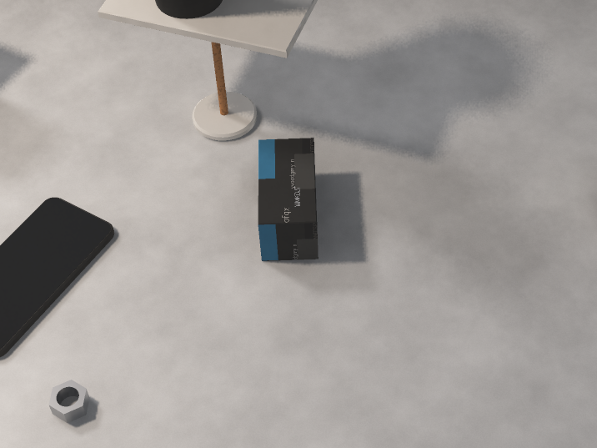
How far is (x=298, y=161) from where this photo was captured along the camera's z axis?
917 millimetres

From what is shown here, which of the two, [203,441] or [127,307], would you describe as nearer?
[203,441]

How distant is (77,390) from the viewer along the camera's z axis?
2.705ft

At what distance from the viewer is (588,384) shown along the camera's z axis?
828 mm

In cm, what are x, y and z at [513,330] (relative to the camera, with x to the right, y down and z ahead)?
(16.7, 8.3, 86.1)

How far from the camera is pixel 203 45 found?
3.563 feet

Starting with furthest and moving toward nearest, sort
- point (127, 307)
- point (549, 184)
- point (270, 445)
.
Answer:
point (549, 184) > point (127, 307) > point (270, 445)

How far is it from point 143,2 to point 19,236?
0.724 feet

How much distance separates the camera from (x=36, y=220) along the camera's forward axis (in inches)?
36.98

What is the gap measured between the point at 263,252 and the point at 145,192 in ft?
0.433

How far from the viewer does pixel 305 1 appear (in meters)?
0.906

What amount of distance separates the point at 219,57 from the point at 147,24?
0.082 m

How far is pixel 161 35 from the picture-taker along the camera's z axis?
109.8cm

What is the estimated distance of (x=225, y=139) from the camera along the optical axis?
99.9cm

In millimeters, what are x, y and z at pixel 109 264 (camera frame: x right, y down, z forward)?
(-156, 33, 917)

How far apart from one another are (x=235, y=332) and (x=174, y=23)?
9.94 inches

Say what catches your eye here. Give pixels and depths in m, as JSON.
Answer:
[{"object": "nut", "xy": [65, 393], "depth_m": 0.832}, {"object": "phone", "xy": [29, 274], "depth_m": 0.903}, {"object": "box", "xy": [287, 199], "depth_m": 0.891}]
